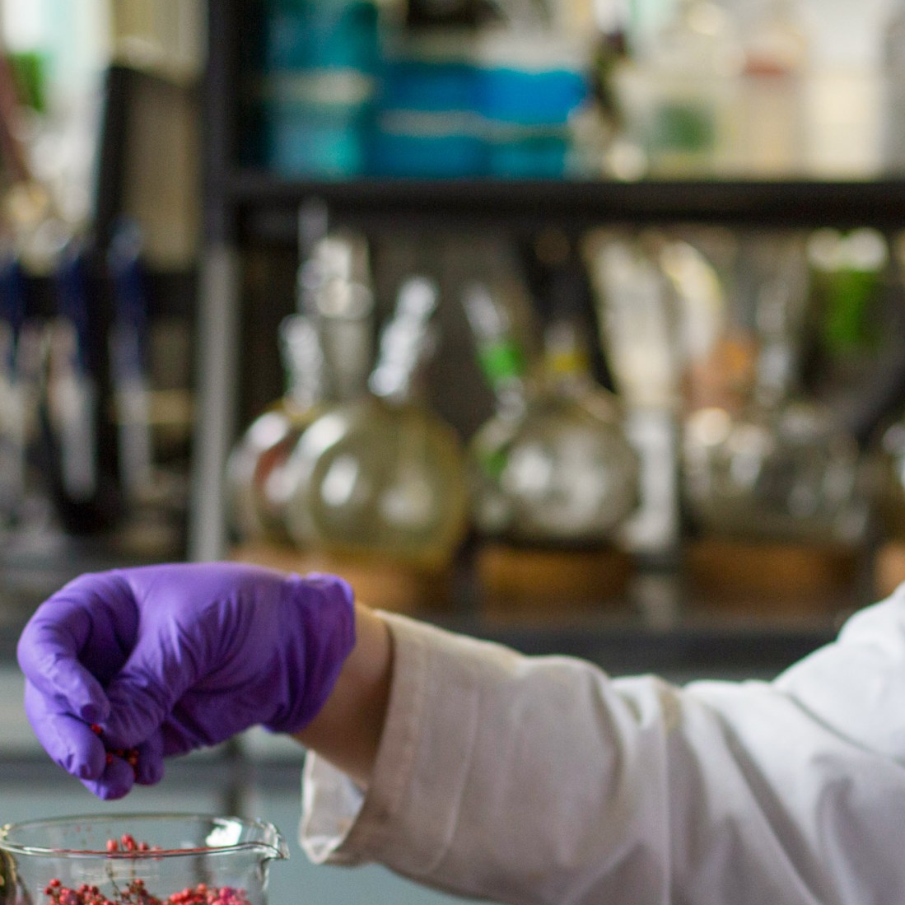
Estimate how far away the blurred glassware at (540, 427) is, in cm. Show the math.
Endpoints: (482, 285), (495, 608)
True span ≈ 34.6 cm
Span in pixels = sqrt((495 - 482)^2 + (608 - 285)^2) = 323 px
Focal length ≈ 2120 px
Depth = focal length * true span / span in pixels = 2120 * 34.6 / 323 = 227.1 cm
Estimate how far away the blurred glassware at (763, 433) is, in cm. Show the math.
Endpoints: (767, 247), (789, 604)
True span ≈ 39.9 cm
Span in pixels = sqrt((789 - 767)^2 + (604 - 247)^2) = 358 px
Depth = focal length * true span / span in pixels = 2120 * 39.9 / 358 = 236.3 cm
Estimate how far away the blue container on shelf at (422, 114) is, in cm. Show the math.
Endpoints: (428, 36), (428, 178)
True span ≈ 15.3 cm
Span in pixels = 178 - 36 = 142 px
Depth = focal length * true span / span in pixels = 2120 * 15.3 / 142 = 228.4 cm
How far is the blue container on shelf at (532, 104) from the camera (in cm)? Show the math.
Endpoints: (534, 32), (534, 178)
True span ≈ 15.6 cm
Span in pixels = 178 - 32 = 146 px
Depth = focal length * true span / span in pixels = 2120 * 15.6 / 146 = 226.5 cm
